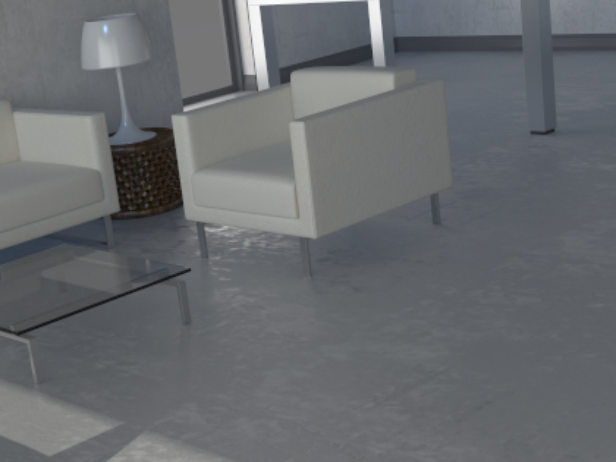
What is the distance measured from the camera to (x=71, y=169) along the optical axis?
552 centimetres

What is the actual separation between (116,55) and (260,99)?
0.91 metres

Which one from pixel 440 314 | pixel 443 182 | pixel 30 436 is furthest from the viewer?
pixel 443 182

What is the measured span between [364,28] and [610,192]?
4.93 m

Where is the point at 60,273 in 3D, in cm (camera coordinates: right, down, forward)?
(-89, 15, 464)

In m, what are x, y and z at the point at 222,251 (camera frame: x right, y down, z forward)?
(-0.36, 0.09, 5.39)

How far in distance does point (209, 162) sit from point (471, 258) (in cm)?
113

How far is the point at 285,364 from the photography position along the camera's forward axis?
4.04 meters

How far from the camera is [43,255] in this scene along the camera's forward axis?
490 cm

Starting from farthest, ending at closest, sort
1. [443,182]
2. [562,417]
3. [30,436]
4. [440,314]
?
1. [443,182]
2. [440,314]
3. [30,436]
4. [562,417]

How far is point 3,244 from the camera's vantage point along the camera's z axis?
523cm

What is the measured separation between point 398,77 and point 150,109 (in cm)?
196

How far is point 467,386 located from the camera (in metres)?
3.72

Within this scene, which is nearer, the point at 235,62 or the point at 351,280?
the point at 351,280

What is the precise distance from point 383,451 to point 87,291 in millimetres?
1435

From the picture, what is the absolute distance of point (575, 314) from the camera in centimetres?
420

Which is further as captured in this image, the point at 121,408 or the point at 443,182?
the point at 443,182

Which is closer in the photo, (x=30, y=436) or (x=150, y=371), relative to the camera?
(x=30, y=436)

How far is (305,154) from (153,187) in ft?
5.16

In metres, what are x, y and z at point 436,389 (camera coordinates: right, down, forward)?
(0.36, 0.45, 3.72)

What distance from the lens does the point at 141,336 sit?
4445 mm

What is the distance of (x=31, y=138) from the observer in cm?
583

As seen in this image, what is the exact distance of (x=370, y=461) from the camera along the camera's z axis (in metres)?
3.31
